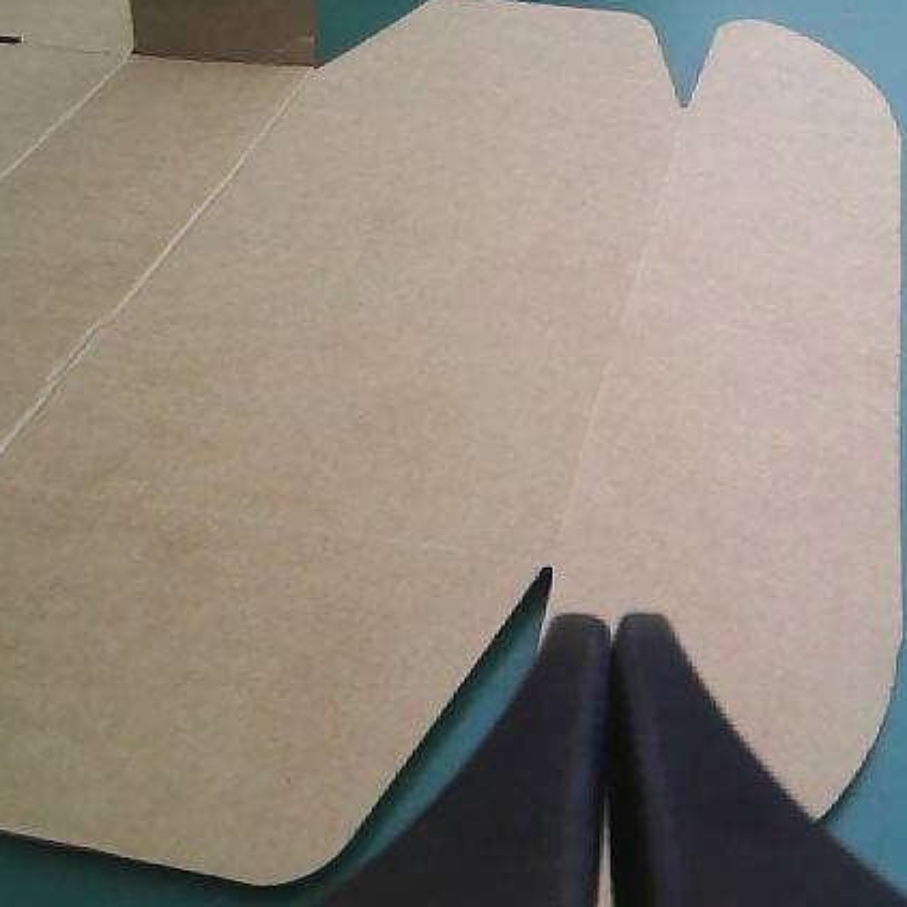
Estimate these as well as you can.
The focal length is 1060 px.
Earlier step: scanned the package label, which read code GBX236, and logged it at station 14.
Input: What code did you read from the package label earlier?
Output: The code on the package label was GBX236.
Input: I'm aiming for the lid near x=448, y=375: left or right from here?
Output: Confirmed: left.
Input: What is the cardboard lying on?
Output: The cardboard is lying on a teal surface.
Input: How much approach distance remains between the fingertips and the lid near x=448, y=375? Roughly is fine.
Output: Approximately 245 millimeters.
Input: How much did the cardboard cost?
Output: Can't tell from the photo.
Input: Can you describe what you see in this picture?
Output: A partly unfolded brown cardboard box with creases and rounded flaps lies on a teal surface, with two dark gripper fingers in front of it at the bottom.
